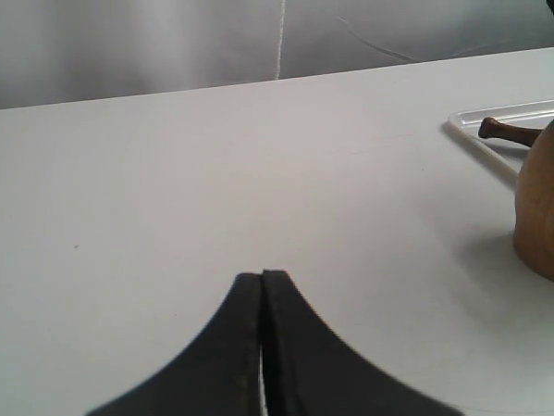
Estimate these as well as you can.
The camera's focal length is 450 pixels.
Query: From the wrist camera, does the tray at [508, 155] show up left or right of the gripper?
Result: right
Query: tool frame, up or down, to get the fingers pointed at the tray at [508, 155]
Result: down
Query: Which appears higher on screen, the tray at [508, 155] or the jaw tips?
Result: the tray at [508, 155]
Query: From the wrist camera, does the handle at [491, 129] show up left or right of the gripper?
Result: right
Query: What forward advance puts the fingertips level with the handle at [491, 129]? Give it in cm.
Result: 35.8 cm
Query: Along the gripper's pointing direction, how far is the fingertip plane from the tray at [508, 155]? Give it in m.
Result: 0.352 m
